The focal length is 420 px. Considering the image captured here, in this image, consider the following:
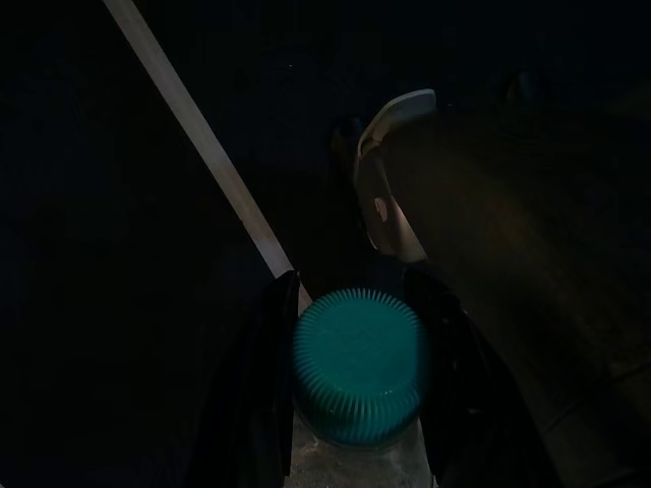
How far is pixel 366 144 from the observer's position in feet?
0.902

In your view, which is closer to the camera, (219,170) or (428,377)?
(428,377)

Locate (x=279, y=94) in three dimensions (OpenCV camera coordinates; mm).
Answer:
(-66, -192, 529)

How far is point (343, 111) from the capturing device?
1.766 feet

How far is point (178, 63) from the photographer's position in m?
0.510

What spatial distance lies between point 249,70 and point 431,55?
23.6 centimetres

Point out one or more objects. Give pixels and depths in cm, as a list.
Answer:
- pale wooden strip (204, 153): 53.2 cm
- ribbed teal cap (358, 364): 8.0 cm

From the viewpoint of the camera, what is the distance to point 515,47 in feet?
1.765

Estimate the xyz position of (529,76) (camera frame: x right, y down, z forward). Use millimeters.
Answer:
(264, -221, 542)

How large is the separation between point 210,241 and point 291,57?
0.260 m

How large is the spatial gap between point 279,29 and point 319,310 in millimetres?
514

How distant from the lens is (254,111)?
0.531 m

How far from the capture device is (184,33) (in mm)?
505

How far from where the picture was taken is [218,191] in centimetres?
53.7

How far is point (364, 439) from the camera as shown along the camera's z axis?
0.076m

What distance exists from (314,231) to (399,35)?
27.6 centimetres
